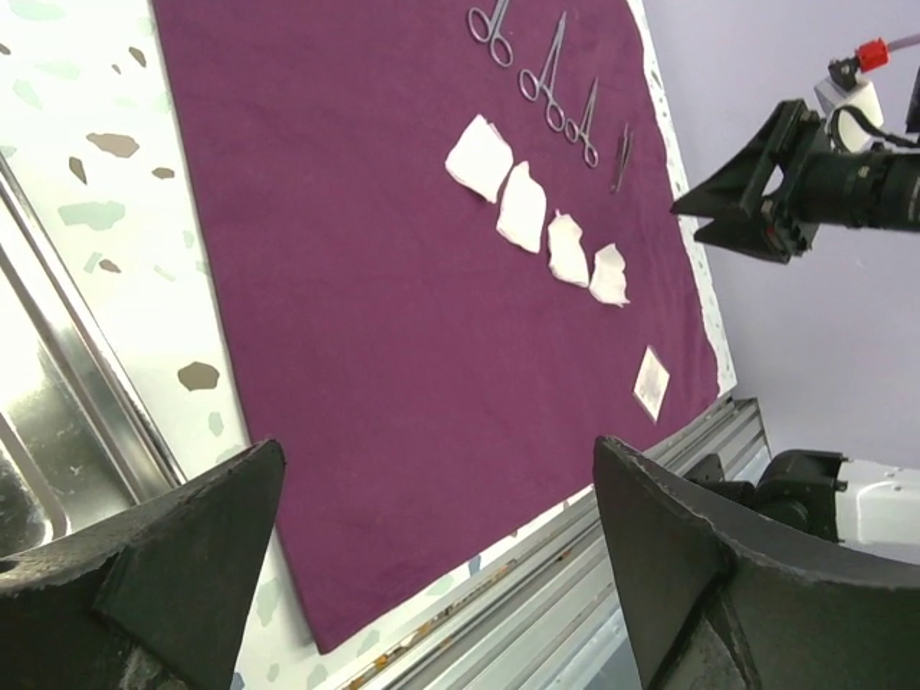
- Current distance from fingertips to the maroon cloth at (436, 384) (centimetres)? Roughly is fine.
- About 22 cm.
